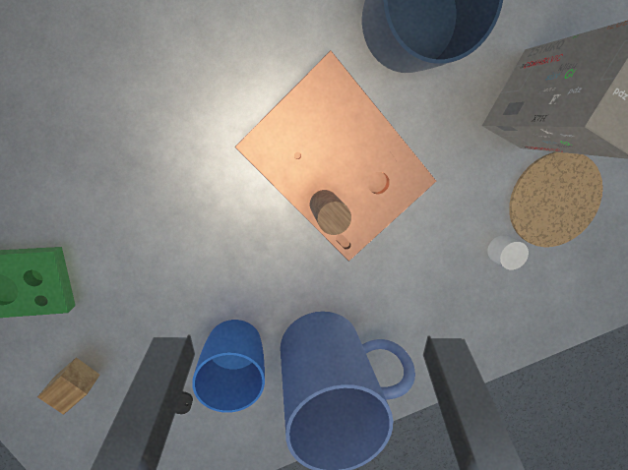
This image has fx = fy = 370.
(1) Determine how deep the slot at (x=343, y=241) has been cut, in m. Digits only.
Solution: 0.006
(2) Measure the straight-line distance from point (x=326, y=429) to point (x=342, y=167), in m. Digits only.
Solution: 0.242
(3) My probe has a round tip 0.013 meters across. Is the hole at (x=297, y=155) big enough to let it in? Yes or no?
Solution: no
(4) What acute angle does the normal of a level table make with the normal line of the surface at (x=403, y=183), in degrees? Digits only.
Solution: 0
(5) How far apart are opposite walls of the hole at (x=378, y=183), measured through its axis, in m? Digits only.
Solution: 0.021
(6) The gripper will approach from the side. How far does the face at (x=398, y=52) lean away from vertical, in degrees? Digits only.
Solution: 0
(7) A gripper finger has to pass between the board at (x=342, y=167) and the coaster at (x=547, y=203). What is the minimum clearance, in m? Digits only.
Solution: 0.089
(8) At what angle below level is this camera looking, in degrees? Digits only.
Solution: 72
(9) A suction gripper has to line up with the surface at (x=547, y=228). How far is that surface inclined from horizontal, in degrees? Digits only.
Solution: 0
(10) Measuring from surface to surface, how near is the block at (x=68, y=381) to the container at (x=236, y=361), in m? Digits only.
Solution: 0.108
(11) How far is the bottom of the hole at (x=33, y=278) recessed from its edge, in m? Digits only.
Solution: 0.013
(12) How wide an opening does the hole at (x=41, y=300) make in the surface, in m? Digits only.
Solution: 0.011
